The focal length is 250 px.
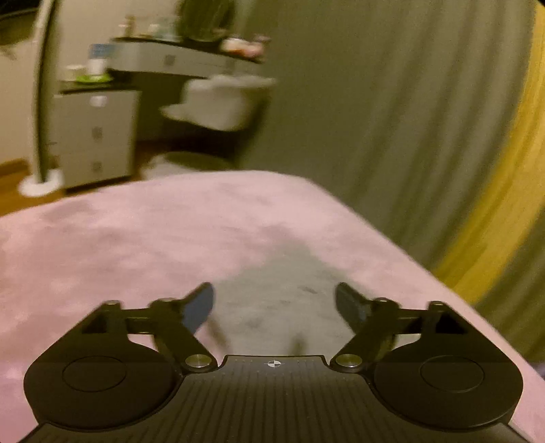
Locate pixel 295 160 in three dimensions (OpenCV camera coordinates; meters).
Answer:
(0.113, -0.362, 1.402)

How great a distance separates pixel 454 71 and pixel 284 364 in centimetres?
126.9

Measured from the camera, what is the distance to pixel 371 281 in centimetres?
37.1

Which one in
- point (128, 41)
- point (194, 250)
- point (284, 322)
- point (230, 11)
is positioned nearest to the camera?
point (284, 322)

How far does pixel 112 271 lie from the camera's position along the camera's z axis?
9.52 inches

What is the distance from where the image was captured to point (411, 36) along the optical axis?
31.78 inches

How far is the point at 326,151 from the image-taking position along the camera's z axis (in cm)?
127.3

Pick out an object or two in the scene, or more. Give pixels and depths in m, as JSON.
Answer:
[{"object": "pink bed cover", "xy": [119, 239], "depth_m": 0.277}, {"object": "grey pants", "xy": [276, 307], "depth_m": 0.267}]

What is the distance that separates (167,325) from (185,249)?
0.247m

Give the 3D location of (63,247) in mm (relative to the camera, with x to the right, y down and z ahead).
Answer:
(-255, 27, 227)

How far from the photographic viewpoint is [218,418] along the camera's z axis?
0.041 m

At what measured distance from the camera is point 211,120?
1220 mm

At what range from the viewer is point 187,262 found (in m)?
0.296

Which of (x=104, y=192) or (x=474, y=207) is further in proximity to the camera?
(x=474, y=207)

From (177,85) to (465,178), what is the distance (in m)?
1.547

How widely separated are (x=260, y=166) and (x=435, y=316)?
5.028 ft

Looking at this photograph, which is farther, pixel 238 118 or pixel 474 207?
pixel 238 118

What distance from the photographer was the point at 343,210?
1.796ft
